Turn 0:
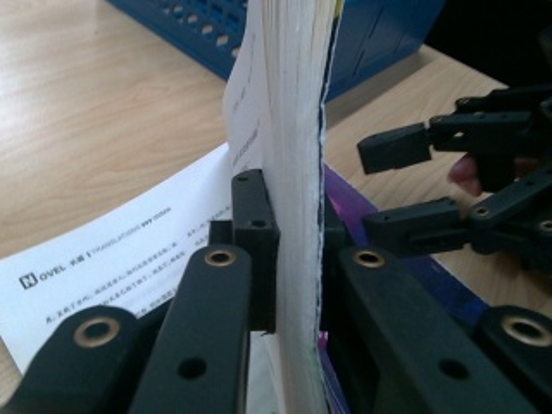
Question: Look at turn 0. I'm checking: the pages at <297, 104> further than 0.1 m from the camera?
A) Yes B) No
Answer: B)

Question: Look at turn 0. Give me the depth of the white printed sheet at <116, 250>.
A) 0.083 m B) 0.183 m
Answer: B)

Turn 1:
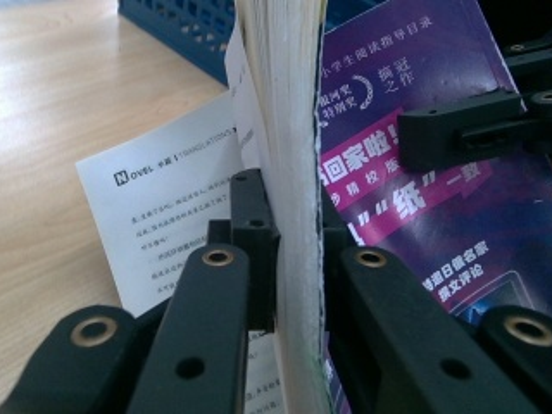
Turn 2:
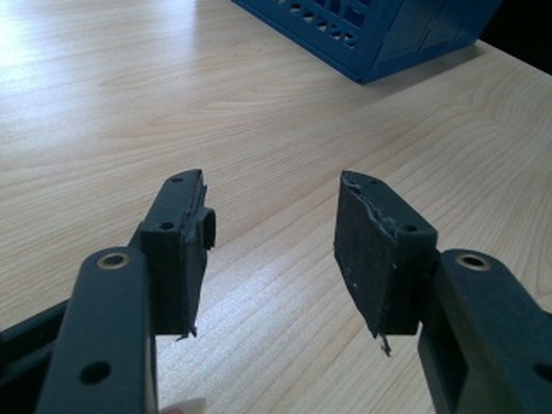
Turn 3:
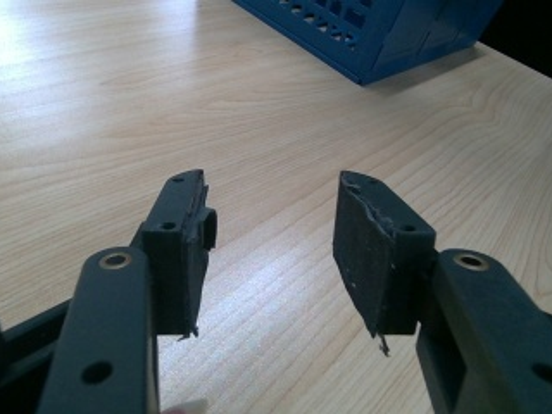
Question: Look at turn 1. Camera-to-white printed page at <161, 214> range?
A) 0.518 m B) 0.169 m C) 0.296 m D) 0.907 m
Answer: B)

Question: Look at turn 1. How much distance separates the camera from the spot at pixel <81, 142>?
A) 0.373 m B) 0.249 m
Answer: B)

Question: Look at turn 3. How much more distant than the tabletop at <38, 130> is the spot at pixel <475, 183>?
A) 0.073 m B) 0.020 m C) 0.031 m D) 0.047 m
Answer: A)

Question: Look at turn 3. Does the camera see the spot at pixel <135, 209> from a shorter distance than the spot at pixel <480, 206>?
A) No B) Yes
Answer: B)

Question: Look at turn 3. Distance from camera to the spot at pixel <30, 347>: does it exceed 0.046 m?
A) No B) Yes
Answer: B)

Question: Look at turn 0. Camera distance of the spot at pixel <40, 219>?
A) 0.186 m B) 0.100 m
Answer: A)

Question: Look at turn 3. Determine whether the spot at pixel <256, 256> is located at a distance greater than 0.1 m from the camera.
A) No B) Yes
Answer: B)

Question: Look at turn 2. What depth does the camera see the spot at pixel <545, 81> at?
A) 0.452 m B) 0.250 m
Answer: A)

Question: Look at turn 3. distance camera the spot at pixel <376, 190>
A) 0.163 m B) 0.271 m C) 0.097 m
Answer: C)

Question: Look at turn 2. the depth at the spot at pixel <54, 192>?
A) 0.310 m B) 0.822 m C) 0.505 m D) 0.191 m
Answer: D)

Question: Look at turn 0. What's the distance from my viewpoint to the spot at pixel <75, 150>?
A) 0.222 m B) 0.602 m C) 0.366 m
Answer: A)

